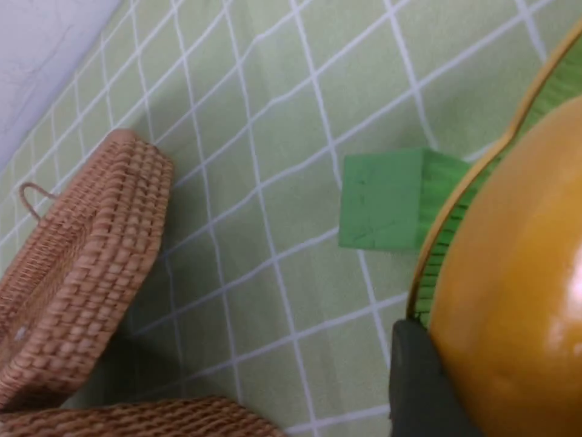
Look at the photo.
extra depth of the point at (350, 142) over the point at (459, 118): 3.9 cm
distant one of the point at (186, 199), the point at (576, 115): The point at (186, 199)
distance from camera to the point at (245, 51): 32.3 cm
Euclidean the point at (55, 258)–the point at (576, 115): 36.5 cm
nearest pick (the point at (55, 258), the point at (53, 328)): The point at (53, 328)
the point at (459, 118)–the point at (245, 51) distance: 15.3 cm
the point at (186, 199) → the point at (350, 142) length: 13.7 cm
